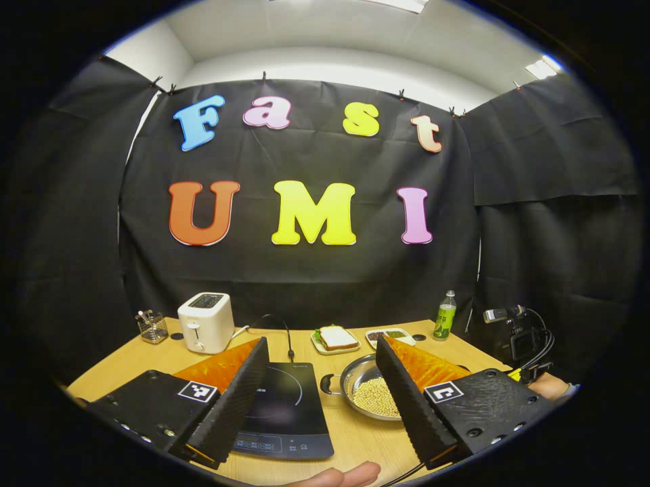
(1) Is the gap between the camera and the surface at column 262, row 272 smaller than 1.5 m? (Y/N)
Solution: Y
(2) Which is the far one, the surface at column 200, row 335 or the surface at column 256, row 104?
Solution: surface at column 256, row 104
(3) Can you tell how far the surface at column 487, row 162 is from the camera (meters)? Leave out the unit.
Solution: 0.867
